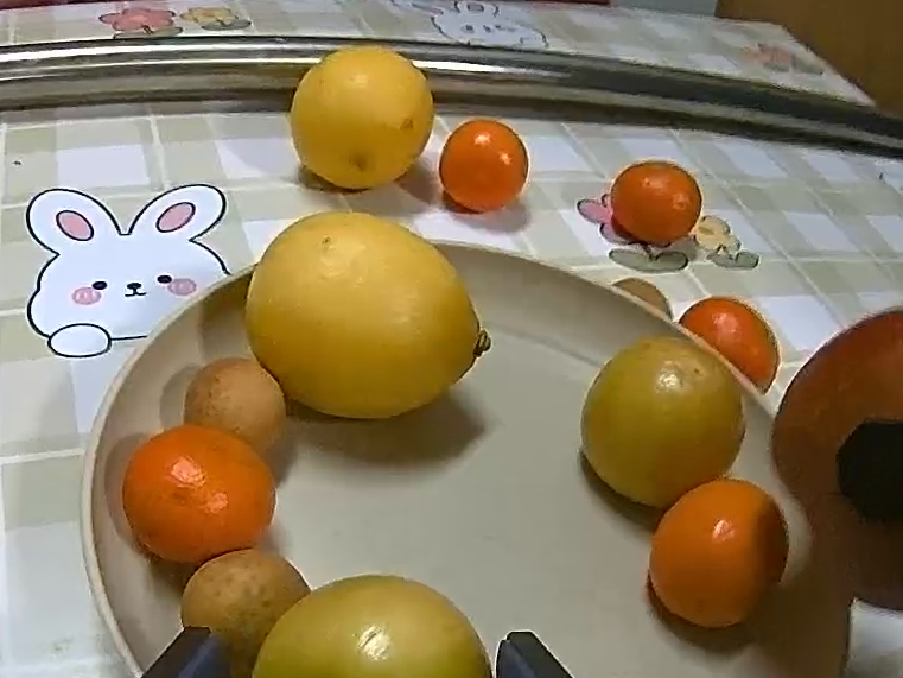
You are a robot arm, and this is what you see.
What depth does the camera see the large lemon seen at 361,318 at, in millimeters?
216 mm
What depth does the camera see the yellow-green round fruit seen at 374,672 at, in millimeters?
139 mm
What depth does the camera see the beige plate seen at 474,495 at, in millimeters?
240 mm
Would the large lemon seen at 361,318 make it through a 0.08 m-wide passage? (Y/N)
Y
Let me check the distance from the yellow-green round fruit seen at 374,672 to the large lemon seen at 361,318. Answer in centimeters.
10.2 cm
